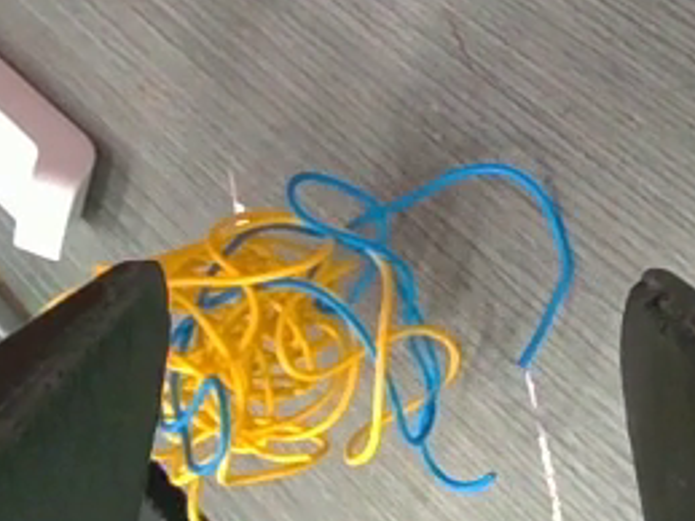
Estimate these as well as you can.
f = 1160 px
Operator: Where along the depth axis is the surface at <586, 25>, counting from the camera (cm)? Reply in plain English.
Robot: The surface at <586, 25> sits about 23.7 centimeters away.
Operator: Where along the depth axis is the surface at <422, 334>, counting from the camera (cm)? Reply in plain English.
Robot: The surface at <422, 334> sits about 28.9 centimeters away.
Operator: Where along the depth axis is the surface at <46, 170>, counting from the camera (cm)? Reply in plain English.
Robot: The surface at <46, 170> sits about 34.7 centimeters away.
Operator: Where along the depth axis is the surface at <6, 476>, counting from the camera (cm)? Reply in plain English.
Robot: The surface at <6, 476> sits about 9.4 centimeters away.
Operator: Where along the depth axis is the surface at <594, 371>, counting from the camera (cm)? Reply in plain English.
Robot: The surface at <594, 371> sits about 25.9 centimeters away.
